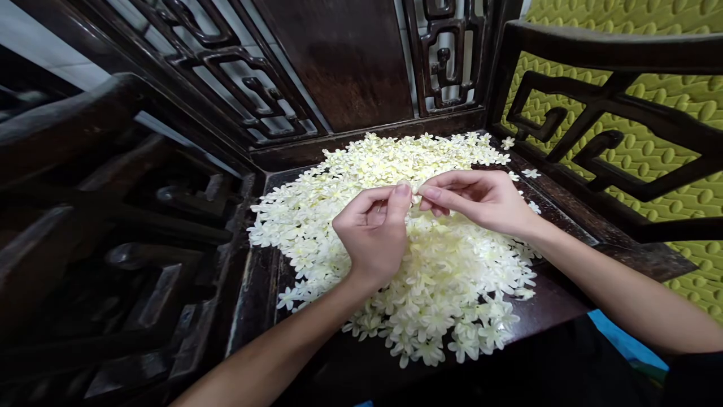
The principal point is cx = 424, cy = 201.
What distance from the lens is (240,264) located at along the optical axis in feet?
0.912

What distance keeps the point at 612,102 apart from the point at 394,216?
0.324 metres

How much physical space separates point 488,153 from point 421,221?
28.3cm

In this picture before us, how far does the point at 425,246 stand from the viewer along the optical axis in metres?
0.209

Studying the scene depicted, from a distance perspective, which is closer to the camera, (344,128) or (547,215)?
(547,215)

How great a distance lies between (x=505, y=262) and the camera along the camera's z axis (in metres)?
0.234

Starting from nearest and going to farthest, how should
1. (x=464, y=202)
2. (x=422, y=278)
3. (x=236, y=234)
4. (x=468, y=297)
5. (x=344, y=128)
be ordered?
(x=464, y=202) < (x=422, y=278) < (x=468, y=297) < (x=236, y=234) < (x=344, y=128)

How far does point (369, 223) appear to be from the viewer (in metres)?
0.195

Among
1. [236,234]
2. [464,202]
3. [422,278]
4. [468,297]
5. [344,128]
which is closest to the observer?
[464,202]

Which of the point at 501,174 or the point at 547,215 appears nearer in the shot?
the point at 501,174

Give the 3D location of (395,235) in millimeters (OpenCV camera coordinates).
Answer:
(-25, 39, 158)

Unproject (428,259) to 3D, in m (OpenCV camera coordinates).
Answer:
(0.005, 0.085, 0.205)

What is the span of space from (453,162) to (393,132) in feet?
0.549

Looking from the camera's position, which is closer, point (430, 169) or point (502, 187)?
point (502, 187)

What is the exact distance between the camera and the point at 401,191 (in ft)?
0.564

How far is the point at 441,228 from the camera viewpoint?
0.221 m

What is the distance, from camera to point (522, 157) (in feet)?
1.308

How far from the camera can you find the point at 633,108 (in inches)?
8.48

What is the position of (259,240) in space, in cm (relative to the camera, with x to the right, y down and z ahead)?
(-26.2, 8.1, 29.0)

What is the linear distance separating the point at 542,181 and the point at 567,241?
8.71 inches

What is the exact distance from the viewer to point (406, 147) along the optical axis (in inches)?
14.51

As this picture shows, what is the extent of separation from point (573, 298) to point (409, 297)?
0.205 m

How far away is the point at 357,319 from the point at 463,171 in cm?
26.1
